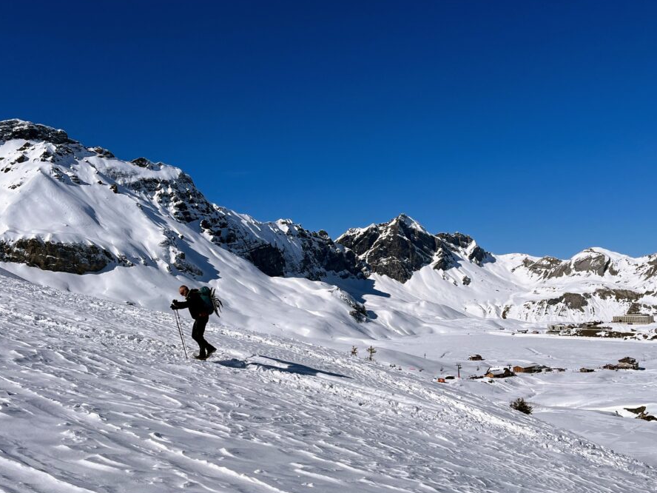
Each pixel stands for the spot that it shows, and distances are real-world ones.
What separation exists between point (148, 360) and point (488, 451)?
25.1 feet

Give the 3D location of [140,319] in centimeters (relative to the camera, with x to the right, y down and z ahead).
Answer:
(-657, 257, 1971)

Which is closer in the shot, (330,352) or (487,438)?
(487,438)

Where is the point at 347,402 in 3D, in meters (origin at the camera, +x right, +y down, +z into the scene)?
(0.45, 3.51, 12.34)

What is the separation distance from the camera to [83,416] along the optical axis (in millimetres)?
7048

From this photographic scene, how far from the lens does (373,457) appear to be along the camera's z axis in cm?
772

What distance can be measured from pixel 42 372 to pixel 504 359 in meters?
61.2

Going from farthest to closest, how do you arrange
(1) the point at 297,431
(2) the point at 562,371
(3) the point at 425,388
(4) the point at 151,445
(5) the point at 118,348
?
(2) the point at 562,371
(3) the point at 425,388
(5) the point at 118,348
(1) the point at 297,431
(4) the point at 151,445

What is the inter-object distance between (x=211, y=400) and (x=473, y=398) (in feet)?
33.0

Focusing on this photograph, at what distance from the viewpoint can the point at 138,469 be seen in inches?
212

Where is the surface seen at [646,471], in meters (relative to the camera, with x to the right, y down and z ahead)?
(7.12, 5.05, 11.86)

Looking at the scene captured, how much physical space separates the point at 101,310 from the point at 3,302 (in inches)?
146

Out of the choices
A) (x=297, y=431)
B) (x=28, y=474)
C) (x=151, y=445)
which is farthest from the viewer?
(x=297, y=431)

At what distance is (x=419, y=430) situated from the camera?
11.0m

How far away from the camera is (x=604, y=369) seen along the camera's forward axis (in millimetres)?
48288

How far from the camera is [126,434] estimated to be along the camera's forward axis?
6.60 m

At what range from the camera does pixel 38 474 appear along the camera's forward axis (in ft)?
16.0

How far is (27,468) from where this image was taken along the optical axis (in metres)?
4.96

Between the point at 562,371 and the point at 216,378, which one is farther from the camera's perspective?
the point at 562,371

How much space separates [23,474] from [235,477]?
1.88m

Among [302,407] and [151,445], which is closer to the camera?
[151,445]

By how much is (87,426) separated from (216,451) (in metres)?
1.55

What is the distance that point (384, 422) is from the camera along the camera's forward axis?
36.2ft
